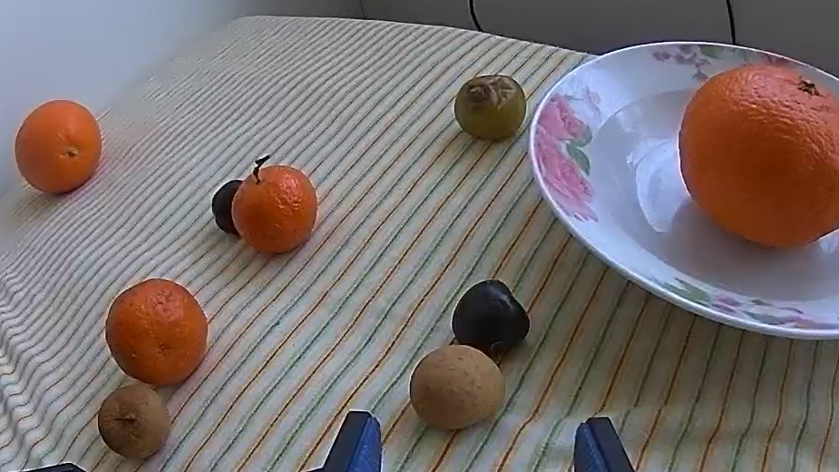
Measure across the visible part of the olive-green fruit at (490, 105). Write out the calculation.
Physical span ≈ 3.1 cm
Edge pixels: (490, 75), (490, 142)
Apparent span = 142 - 75 = 67 px
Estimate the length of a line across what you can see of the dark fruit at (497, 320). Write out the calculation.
Physical span ≈ 2.5 cm
Edge pixels: (458, 302), (527, 334)
Apparent span = √((527 - 458)² + (334 - 302)²) = 76 px
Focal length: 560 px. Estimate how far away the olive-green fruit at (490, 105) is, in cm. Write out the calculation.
Distance = focal length · physical span / apparent span = 560 · 3.1 / 67 = 25.9 cm
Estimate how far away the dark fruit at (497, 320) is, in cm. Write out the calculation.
Distance = focal length · physical span / apparent span = 560 · 2.5 / 76 = 18.4 cm
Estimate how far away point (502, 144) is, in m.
0.26
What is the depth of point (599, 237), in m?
0.17
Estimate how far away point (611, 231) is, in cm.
18.3
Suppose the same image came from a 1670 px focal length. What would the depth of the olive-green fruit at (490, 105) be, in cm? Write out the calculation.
Distance = focal length · physical span / apparent span = 1670 · 3.1 / 67 = 77.3 cm
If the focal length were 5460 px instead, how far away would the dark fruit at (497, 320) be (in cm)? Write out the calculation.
Distance = focal length · physical span / apparent span = 5460 · 2.5 / 76 = 179.6 cm
